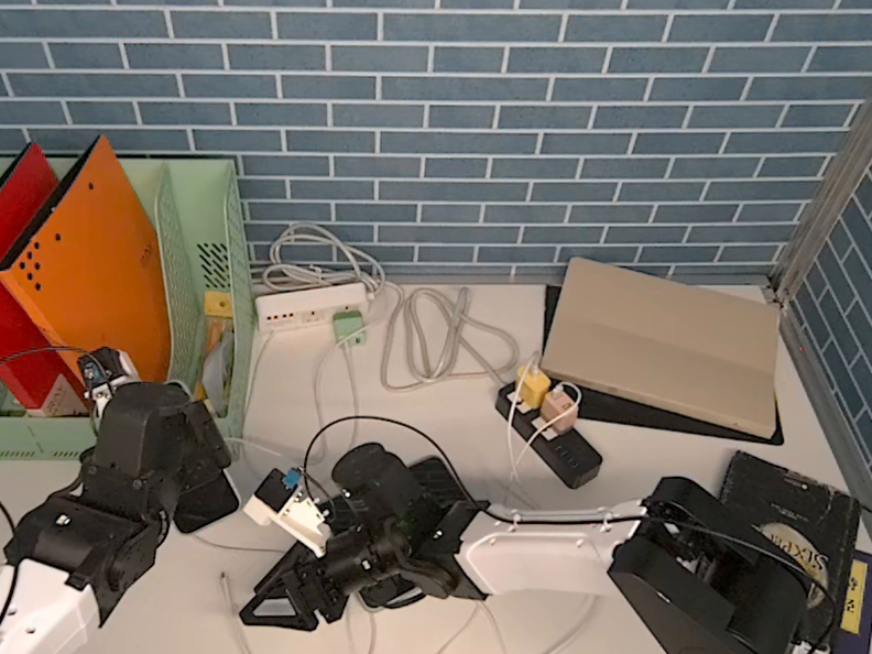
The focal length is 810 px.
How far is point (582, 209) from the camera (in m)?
1.17
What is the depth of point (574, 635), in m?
0.87
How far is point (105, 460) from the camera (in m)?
0.59
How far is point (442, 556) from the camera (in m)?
0.70
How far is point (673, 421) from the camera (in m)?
1.08
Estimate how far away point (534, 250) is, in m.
1.23
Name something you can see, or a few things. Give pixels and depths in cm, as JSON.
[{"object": "white power strip", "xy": [303, 309], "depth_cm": 114.9}, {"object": "white coiled power cord", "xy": [424, 330], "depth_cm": 117.9}, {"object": "pink USB charger", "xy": [559, 407], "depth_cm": 100.0}, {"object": "yellow USB charger", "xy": [532, 385], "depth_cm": 102.4}]
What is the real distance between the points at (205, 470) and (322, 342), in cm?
45.4
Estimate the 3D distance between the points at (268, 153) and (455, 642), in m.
0.67
